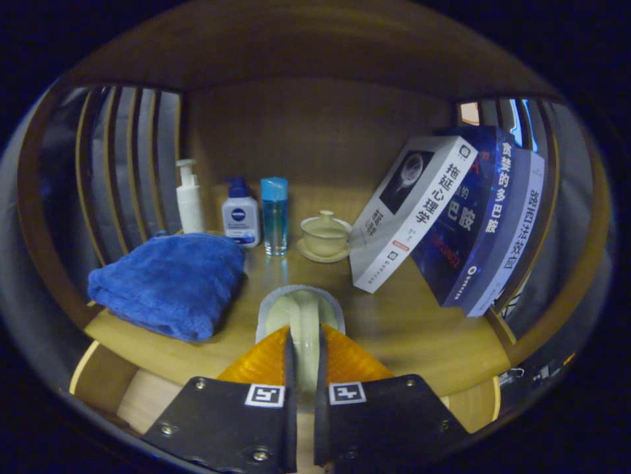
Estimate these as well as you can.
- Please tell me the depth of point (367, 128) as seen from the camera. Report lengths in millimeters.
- 323 mm
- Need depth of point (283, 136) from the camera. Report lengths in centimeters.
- 33.7 cm
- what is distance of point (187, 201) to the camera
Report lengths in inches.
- 12.2 in
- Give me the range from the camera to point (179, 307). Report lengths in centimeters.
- 14.9 cm
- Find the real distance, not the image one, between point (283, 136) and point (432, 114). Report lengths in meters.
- 0.284 m
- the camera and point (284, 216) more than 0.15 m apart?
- yes
